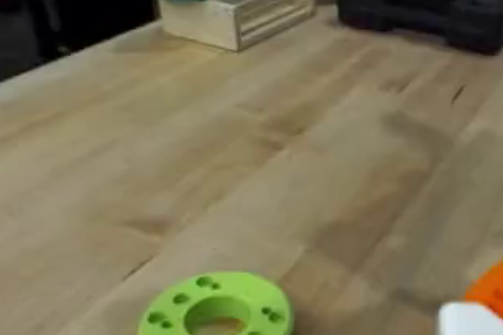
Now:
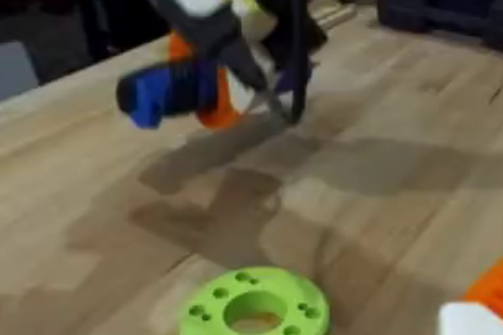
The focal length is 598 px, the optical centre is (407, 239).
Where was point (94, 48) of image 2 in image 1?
[44, 49]
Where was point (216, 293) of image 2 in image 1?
[176, 299]
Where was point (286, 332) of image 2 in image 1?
out of view
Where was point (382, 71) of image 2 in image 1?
[343, 70]
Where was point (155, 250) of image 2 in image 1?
[111, 256]
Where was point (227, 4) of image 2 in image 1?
moved
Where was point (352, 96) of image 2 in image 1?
[314, 95]
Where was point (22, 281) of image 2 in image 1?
out of view
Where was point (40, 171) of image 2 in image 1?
out of view
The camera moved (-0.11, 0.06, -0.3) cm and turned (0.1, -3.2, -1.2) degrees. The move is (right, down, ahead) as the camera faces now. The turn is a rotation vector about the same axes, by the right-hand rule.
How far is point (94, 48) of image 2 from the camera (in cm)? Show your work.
Match in image 1: (44, 49)
Lens distortion: small
Without the rotation = (44, 49) rotated by (-0.1, 3.2, 1.2) degrees = (92, 49)
Disparity in x = 92 - 94 = -2 px, too small to triangulate
Depth ~ 251.1 cm
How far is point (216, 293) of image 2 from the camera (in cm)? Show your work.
Match in image 1: (176, 299)
Lens distortion: small
Without the rotation = (176, 299) rotated by (-0.1, 3.2, 1.2) degrees = (212, 294)
Disparity in x = 212 - 216 = -4 px, too small to triangulate
Depth ~ 38.0 cm
